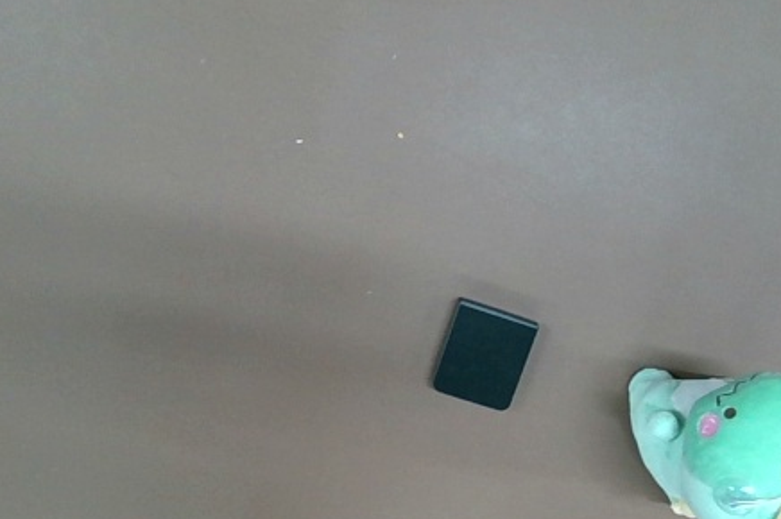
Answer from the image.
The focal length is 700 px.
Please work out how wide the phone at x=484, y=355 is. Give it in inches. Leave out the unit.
2.9
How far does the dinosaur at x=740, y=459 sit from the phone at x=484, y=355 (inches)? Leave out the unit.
8.9
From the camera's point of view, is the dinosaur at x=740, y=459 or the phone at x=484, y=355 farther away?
phone
